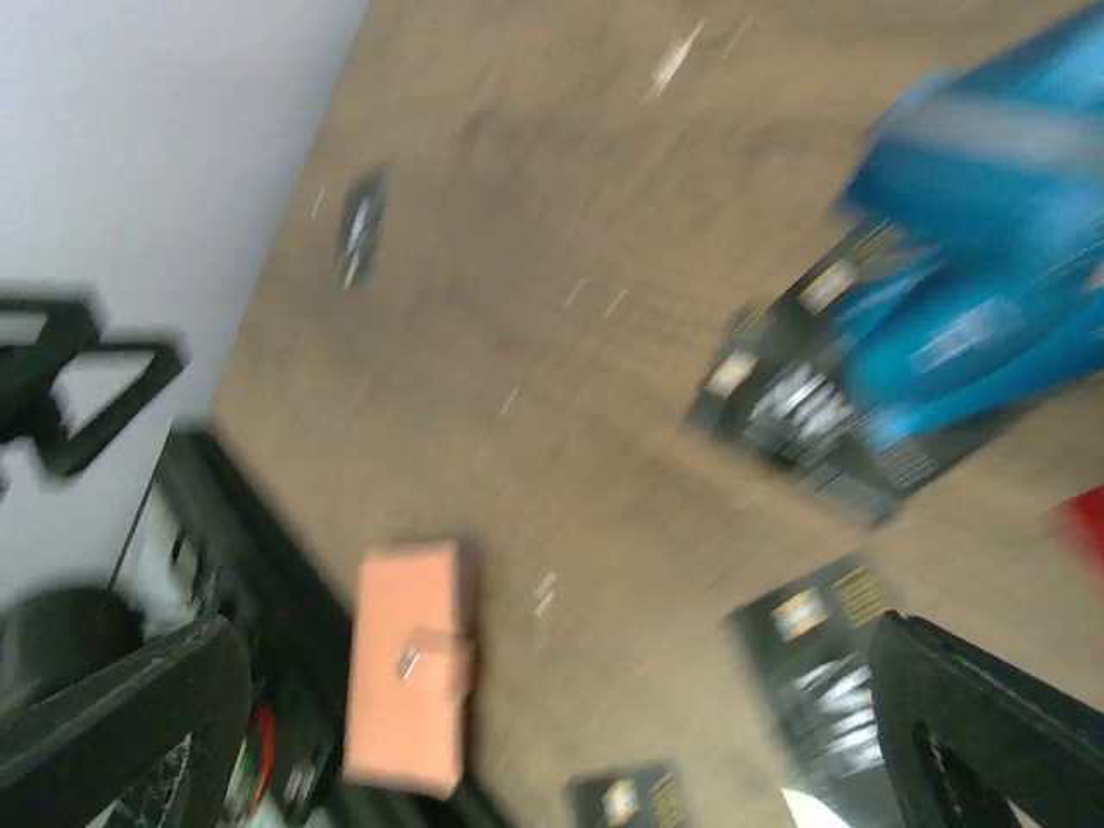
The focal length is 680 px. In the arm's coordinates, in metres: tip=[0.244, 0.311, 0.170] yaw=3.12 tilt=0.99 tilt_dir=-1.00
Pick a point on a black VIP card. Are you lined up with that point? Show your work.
Black VIP card: pixel (630, 797)
Where the gripper would land if lowered vertically: (884, 651)
Offset right in the image: about -0.098 m
Offset up in the image: about -0.054 m
Image right, in the arm's axes = (cos(yaw), sin(yaw)) = (cos(3.12), sin(3.12)) = (-1.000, 0.022)
Image up, in the arm's axes = (-sin(yaw), cos(yaw)) = (-0.022, -1.000)
Move = offset right * image right + offset up * image up = -0.098 * (-1.000, 0.022) + (-0.054) * (-0.022, -1.000) = (0.099, 0.052) m
Goal = tip + move = (0.244, 0.311) + (0.099, 0.052) = (0.343, 0.363) m
Distance to move = sqrt(0.099^2 + 0.052^2) = 0.112 m
Lined up (within 0.02 m)? 0.112 >= 0.02, so no
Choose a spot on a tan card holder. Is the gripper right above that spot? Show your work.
Tan card holder: pixel (411, 646)
Where the gripper would land if lowered vertically: (884, 651)
Offset right in the image: about -0.209 m
Offset up in the image: about -0.001 m
Image right, in the arm's axes = (cos(yaw), sin(yaw)) = (cos(3.12), sin(3.12)) = (-1.000, 0.022)
Image up, in the arm's axes = (-sin(yaw), cos(yaw)) = (-0.022, -1.000)
Move = offset right * image right + offset up * image up = -0.209 * (-1.000, 0.022) + (-0.001) * (-0.022, -1.000) = (0.209, -0.004) m
Goal = tip + move = (0.244, 0.311) + (0.209, -0.004) = (0.453, 0.307) m
Distance to move = sqrt(0.209^2 + (-0.004)^2) = 0.209 m
Lined up (within 0.02 m)? 0.209 >= 0.02, so no
